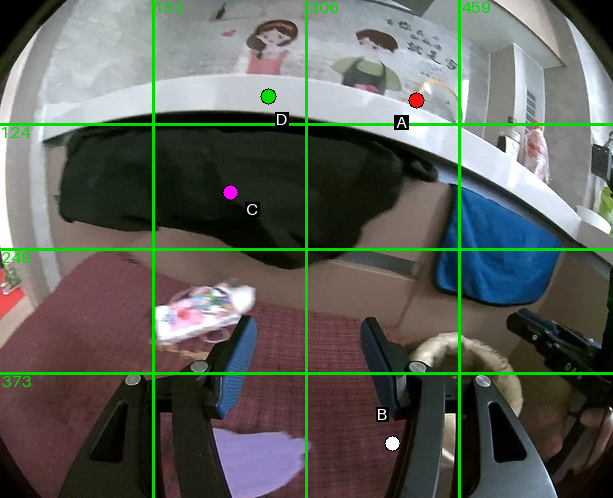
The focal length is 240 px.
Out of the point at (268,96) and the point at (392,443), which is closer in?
The point at (392,443).
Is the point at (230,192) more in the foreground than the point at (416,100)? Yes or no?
Yes.
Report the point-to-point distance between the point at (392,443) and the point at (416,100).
83.8 cm.
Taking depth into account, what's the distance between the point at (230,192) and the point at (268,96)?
12.7 cm.
